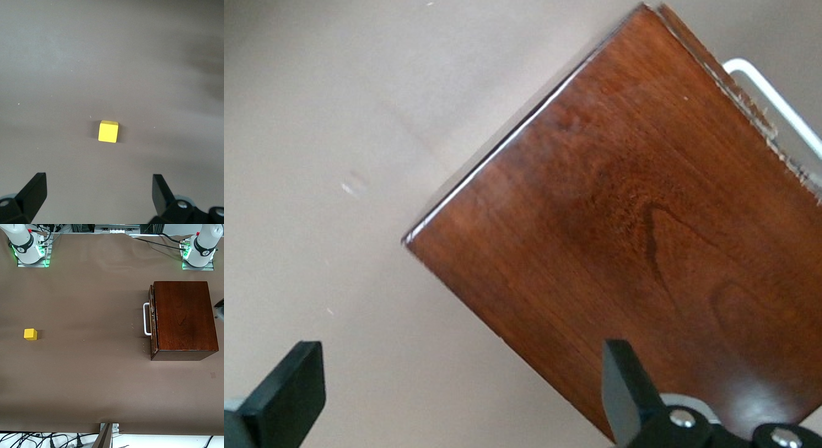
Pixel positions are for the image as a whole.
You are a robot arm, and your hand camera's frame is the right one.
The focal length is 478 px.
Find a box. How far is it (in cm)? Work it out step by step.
Location: (649, 249)
Endpoints: (527, 115), (812, 412)
Apparent size = √((812 − 527)² + (412 − 115)²) = 412 px
True size ≈ 34.1 cm
Depth = focal length × true size / apparent size = 478 × 34.1 / 412 = 39.6 cm
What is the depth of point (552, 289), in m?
0.375
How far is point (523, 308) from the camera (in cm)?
37.8
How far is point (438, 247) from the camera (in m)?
0.371
